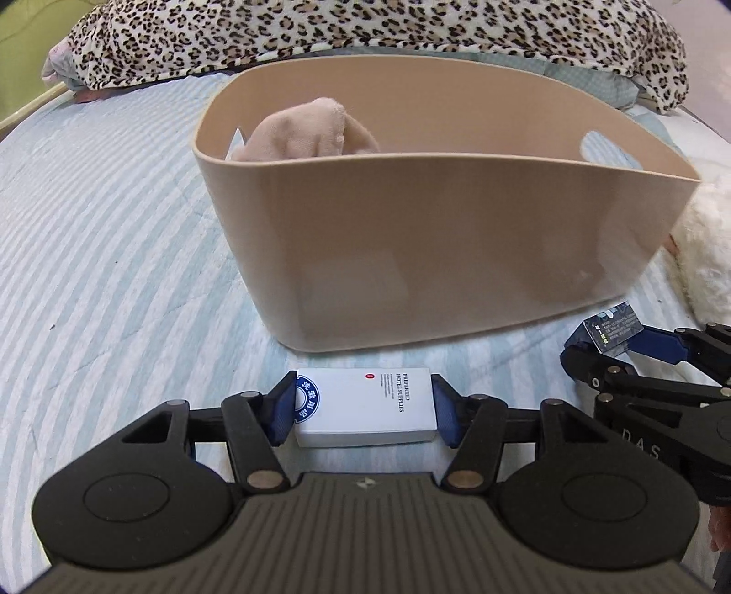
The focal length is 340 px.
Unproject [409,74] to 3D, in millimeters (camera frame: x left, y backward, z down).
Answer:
(-36, -241, -187)

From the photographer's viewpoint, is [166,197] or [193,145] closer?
[193,145]

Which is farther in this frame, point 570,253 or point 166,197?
point 166,197

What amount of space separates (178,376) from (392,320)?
4.64 inches

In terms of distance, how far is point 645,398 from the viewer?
10.6cm

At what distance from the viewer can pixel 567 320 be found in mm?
198

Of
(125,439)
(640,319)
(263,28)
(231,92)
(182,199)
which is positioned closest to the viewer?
(125,439)

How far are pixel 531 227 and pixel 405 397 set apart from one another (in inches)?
3.35

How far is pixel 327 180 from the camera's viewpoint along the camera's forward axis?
0.091 m

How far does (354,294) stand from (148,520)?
109 mm

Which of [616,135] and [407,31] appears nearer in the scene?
[616,135]

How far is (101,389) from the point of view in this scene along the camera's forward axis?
0.488ft

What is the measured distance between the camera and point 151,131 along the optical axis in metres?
0.357

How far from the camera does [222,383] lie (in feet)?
0.532

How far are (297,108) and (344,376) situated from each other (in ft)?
0.398

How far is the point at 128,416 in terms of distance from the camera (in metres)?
0.142

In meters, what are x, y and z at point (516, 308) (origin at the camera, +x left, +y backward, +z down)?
(-0.081, -0.171, 0.006)

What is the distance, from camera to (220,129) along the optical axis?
148 millimetres

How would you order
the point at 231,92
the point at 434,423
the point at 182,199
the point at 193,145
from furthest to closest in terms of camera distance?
the point at 182,199
the point at 231,92
the point at 434,423
the point at 193,145

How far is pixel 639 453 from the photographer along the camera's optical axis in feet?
0.177

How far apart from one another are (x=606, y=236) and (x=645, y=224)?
36 mm

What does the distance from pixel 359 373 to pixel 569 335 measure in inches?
5.64

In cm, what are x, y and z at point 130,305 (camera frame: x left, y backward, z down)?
(15.6, -18.7, 0.5)
